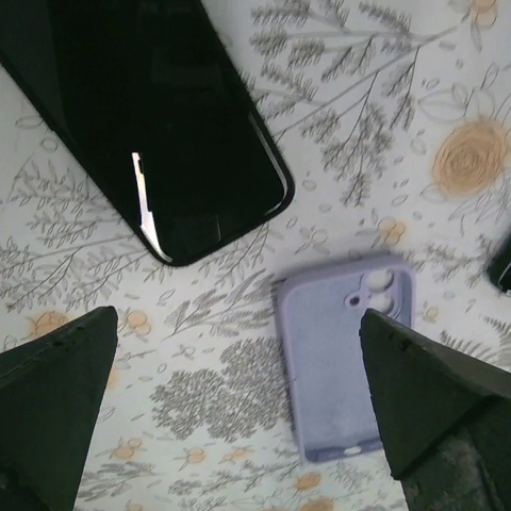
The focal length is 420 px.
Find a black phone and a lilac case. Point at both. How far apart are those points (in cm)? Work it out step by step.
Black phone: pixel (134, 80), depth ≈ 16.1 cm
Lilac case: pixel (323, 302), depth ≈ 23.3 cm
Offset across the image ≈ 12.8 cm
Depth offset = 23.3 - 16.1 = 7.2 cm
Distance = √(offset across the image² + depth offset²) = √(12.8² + 7.2²) = 14.7 cm
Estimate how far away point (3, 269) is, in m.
0.200
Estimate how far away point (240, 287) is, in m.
0.225
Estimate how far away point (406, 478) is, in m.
0.106
